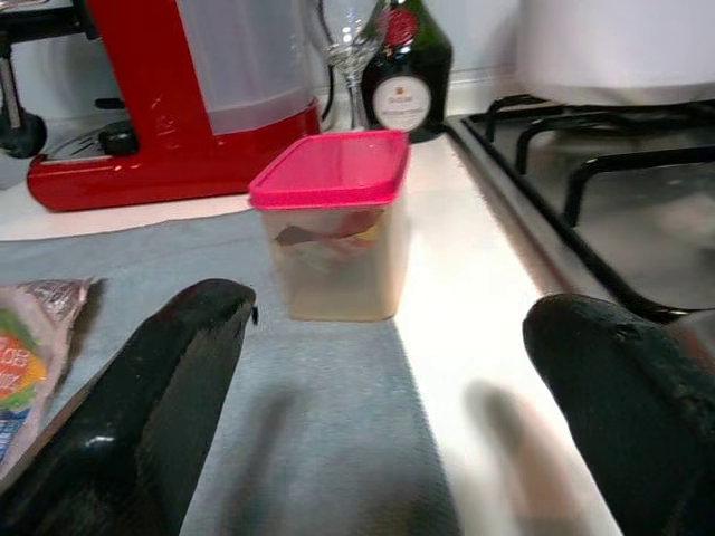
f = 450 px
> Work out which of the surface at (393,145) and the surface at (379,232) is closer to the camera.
surface at (379,232)
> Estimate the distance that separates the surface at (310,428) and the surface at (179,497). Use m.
0.072
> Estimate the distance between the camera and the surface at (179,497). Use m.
0.069
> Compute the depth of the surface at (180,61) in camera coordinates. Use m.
0.310
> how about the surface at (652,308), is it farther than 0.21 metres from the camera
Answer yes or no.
no
